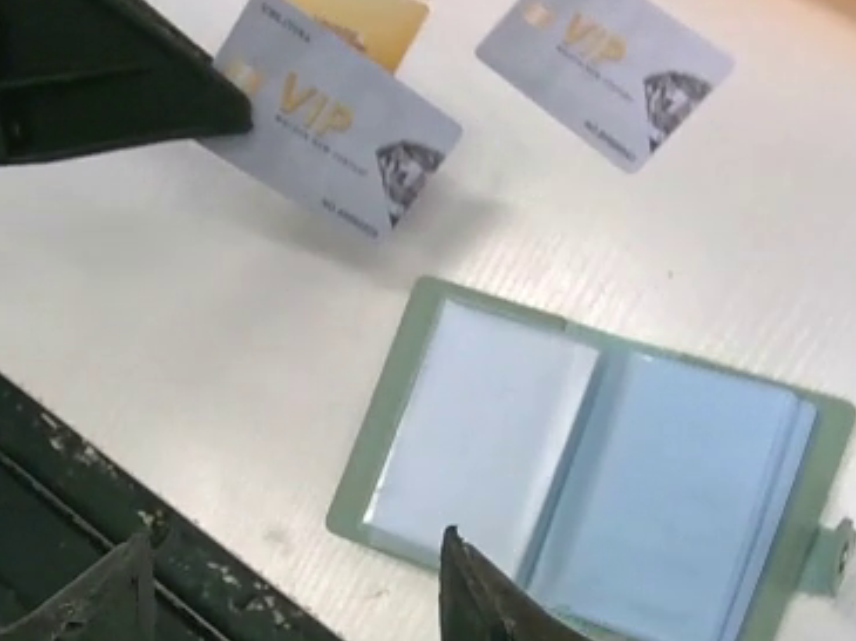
The silver card seen at (329, 127) width? (in centimeters) Roughly is fine. Tell me briefly.
Answer: Around 5 cm, I'd say.
How long is it, the silver card seen at (329, 127)? (in centimeters) Roughly is fine. Tell me briefly.
Answer: I make the silver card seen at (329, 127) about 8 cm.
